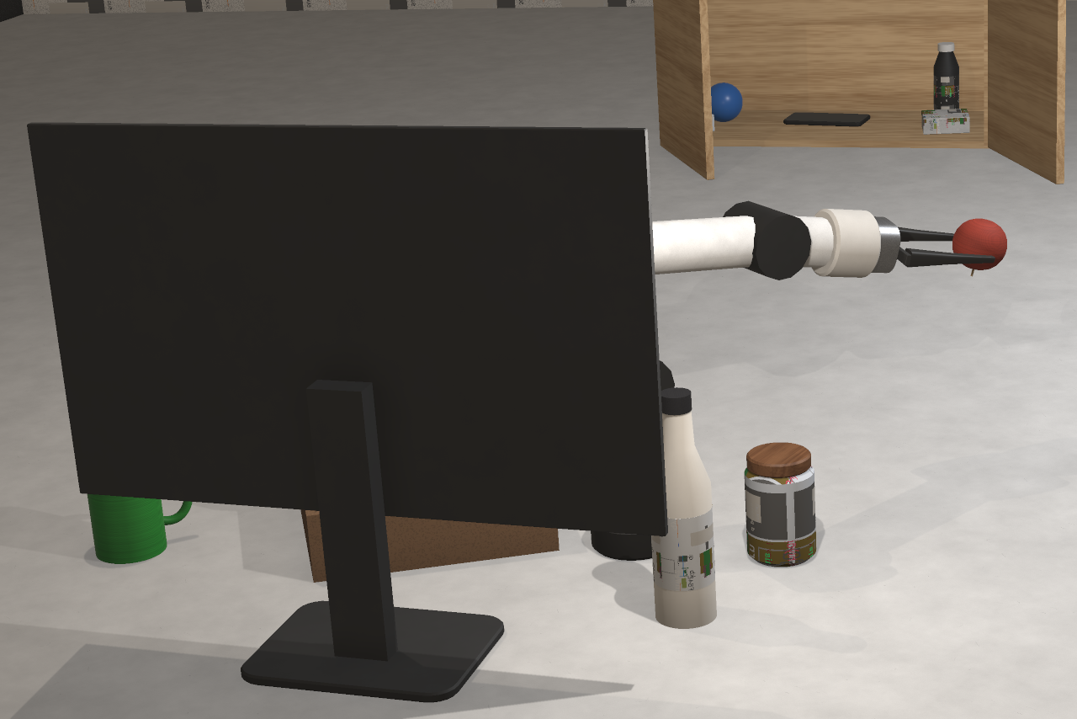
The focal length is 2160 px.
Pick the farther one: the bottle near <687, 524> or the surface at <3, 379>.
The surface at <3, 379> is the farther one.
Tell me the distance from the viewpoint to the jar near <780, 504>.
The camera is 2.17 m from the jar near <780, 504>.
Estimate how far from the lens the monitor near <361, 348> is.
Its depth is about 1.96 m.
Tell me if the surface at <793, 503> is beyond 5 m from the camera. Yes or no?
No
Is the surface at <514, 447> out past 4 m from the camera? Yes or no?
No
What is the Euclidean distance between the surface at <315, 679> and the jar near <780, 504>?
Just about 0.50 m.
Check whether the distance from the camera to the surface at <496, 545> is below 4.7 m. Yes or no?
Yes
